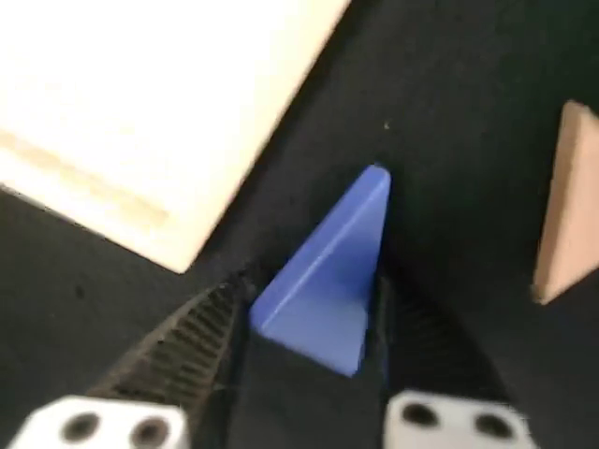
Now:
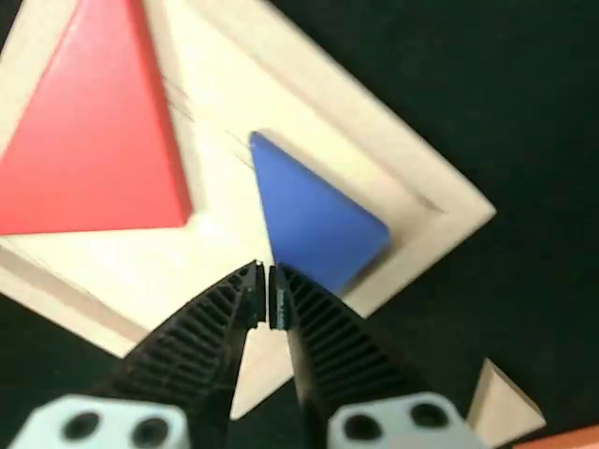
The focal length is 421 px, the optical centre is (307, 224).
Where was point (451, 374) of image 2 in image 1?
[508, 142]
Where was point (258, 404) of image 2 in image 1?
[217, 244]
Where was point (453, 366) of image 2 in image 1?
[510, 123]
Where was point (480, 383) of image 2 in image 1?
[558, 151]
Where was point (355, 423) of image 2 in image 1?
on the gripper
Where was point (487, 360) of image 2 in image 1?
[567, 101]
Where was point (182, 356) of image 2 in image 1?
on the gripper
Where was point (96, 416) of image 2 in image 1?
on the gripper
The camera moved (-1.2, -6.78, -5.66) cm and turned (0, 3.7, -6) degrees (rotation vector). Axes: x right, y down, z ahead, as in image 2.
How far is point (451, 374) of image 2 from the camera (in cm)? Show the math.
Same point in image 1: (508, 142)
Lens distortion: small
Without the rotation = (508, 142) rotated by (0, -3.7, 6) degrees = (483, 164)
Shift in y = 164 - 374 = -210 px
Pixels from centre = 164 - 224 = -60 px
Depth = (focal length * move down - pixels from centre * move ahead) / shift = (421 * (-6.78) - (-60) * (-5.66)) / (-210) = (-2854.38 - 339.6) / (-210) = -3193.98 / (-210) = 15.2 cm
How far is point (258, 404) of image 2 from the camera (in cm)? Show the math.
Same point in image 1: (217, 244)
Lens distortion: small
Without the rotation = (217, 244) rotated by (0, -3.7, 6) degrees = (187, 233)
Shift in y = 233 - 404 = -171 px
Pixels from centre = 233 - 224 = 9 px
Depth = (focal length * move down - pixels from centre * move ahead) / shift = (421 * (-6.78) - 9 * (-5.66)) / (-171) = (-2854.38 - (-50.94)) / (-171) = -2803.44 / (-171) = 16.4 cm
